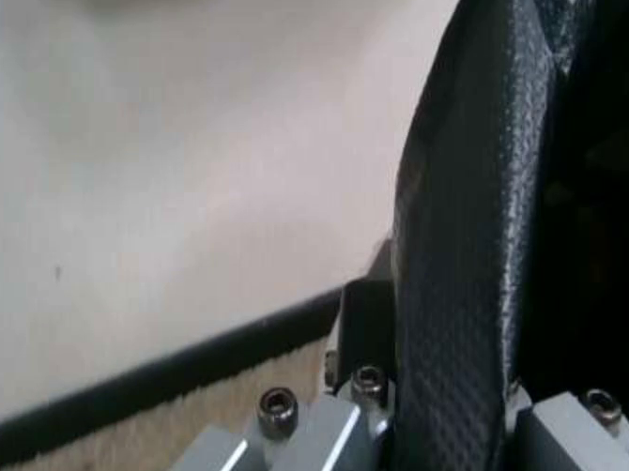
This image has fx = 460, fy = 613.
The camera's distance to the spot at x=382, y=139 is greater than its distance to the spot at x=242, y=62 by 8.9 cm.
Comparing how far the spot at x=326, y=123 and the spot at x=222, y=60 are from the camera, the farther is the spot at x=326, y=123.
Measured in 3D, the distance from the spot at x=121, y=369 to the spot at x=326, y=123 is 28.7 cm.
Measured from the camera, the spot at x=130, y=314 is 47.1 cm away.
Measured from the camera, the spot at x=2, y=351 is 43.9 cm away.
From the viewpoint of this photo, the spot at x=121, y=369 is 49.8 cm away.
